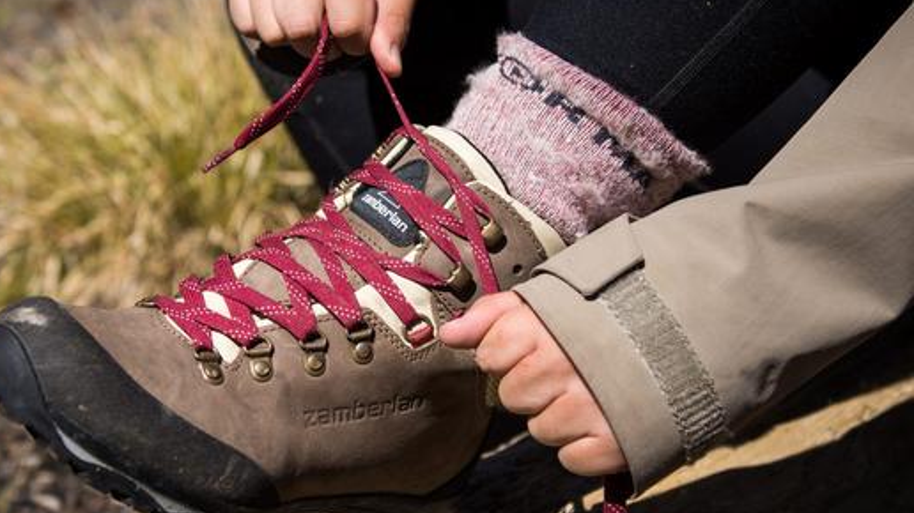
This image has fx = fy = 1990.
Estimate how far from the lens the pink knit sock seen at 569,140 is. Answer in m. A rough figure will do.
about 1.01 metres
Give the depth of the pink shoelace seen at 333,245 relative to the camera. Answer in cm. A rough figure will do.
about 103 centimetres
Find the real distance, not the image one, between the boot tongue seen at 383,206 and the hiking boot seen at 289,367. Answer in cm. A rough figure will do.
about 10 centimetres
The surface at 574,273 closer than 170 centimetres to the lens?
yes
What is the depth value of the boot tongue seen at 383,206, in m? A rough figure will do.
about 1.03 metres
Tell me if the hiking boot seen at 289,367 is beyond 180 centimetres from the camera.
no
